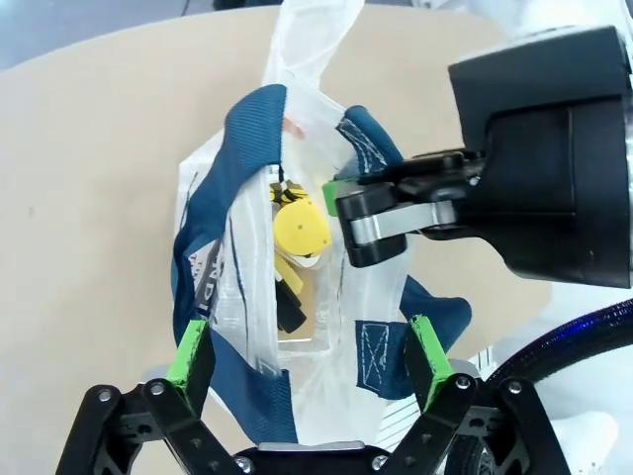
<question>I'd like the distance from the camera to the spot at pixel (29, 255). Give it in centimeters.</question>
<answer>~31.9 centimeters</answer>
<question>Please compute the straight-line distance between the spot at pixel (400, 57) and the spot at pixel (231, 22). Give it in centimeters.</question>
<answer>~27.5 centimeters</answer>
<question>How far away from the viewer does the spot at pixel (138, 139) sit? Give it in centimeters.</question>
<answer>~37.0 centimeters</answer>
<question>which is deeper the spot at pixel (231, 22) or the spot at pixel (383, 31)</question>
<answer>The spot at pixel (383, 31)</answer>
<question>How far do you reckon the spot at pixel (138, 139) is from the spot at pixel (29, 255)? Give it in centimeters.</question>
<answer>~18.8 centimeters</answer>
